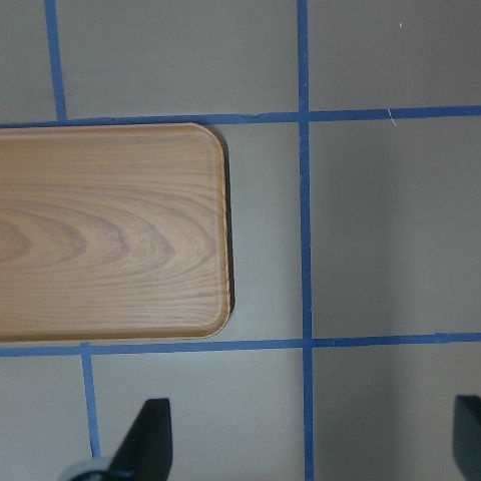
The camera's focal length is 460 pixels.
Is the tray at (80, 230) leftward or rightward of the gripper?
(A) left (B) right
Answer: A
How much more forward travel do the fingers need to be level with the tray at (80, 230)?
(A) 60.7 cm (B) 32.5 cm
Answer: B
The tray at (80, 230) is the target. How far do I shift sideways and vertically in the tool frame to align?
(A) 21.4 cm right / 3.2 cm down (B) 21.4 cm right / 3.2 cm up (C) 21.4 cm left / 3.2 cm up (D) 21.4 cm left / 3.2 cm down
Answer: C
